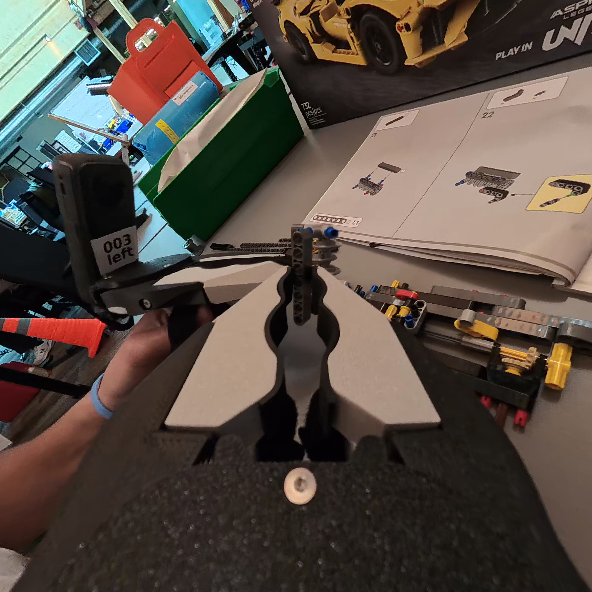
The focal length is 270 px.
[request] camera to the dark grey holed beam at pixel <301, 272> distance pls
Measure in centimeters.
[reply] 14.4 centimeters
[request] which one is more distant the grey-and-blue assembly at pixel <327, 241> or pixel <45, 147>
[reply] pixel <45, 147>
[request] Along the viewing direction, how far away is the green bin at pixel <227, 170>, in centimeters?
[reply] 43.9 centimeters
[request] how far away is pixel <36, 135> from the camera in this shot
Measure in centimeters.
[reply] 486.7 centimeters
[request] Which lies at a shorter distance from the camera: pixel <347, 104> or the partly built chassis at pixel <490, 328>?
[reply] the partly built chassis at pixel <490, 328>
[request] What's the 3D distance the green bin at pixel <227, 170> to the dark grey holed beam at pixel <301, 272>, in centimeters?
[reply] 36.7 centimeters
